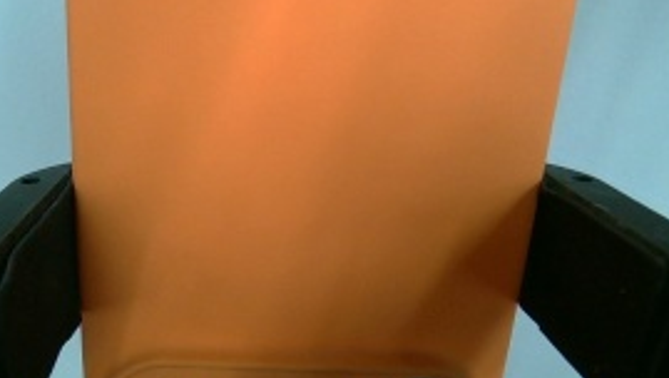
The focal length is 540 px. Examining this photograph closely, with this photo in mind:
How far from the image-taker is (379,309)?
0.294ft

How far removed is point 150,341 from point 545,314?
6.3 centimetres

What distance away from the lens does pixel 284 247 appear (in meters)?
0.083

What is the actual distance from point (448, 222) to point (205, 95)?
4.2 cm

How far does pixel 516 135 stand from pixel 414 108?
0.016 meters

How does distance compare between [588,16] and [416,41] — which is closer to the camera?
[416,41]

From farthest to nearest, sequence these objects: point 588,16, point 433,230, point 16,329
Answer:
point 588,16 → point 433,230 → point 16,329

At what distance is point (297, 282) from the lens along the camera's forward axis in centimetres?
8.5

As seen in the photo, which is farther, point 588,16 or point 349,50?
point 588,16

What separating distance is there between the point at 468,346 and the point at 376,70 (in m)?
0.050

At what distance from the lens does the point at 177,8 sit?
72 mm

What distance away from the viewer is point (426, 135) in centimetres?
8.2

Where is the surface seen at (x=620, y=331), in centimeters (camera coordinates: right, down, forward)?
(3.7, 1.9, 7.5)

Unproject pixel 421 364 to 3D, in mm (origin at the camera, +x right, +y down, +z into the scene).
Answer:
(15, 30, 96)

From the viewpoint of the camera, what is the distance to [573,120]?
23.2cm

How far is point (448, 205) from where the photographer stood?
0.282 feet

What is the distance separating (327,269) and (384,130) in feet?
0.076

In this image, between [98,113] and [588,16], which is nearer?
[98,113]

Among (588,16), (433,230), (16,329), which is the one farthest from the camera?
(588,16)

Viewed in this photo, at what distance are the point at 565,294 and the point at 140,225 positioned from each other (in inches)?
2.55

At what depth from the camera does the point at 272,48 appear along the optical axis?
0.247 ft

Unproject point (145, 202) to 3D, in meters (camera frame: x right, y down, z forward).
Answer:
(-0.028, 0.002, 0.078)

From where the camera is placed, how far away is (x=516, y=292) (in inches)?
3.72
